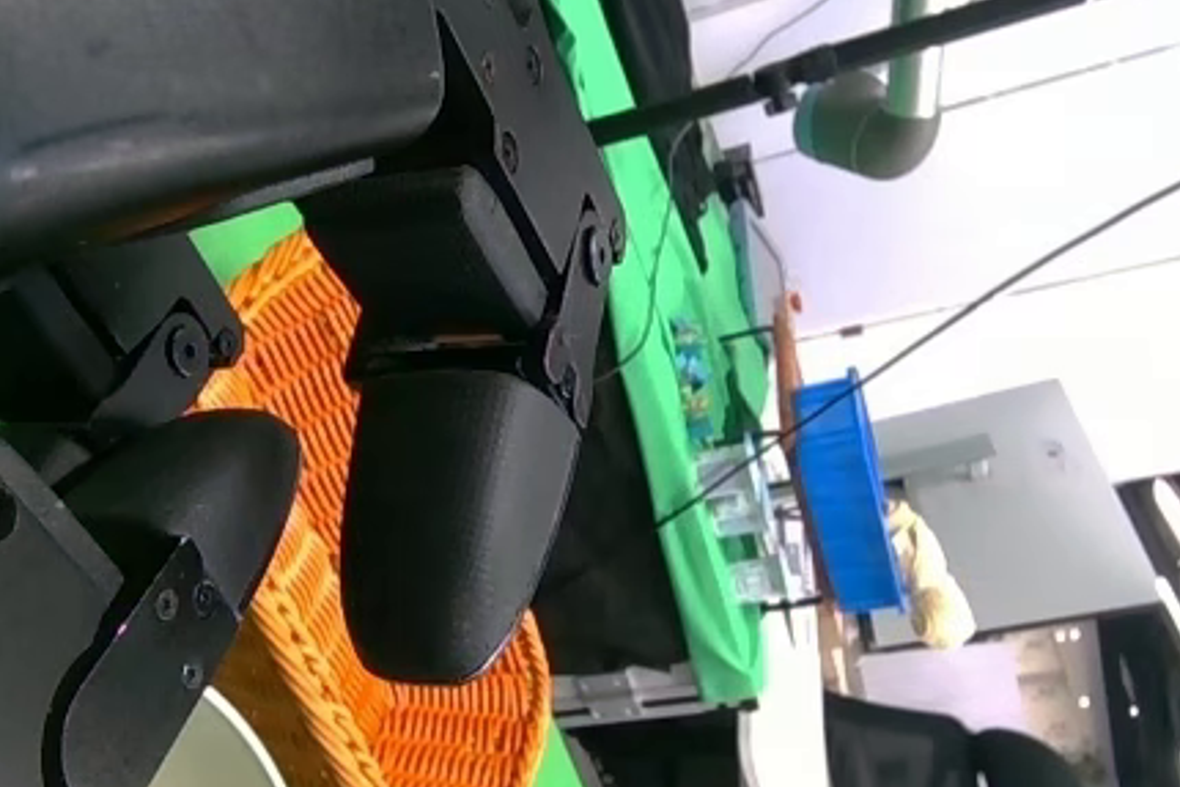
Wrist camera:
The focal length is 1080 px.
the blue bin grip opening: 8 cm
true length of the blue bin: 26 cm
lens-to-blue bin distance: 117 cm
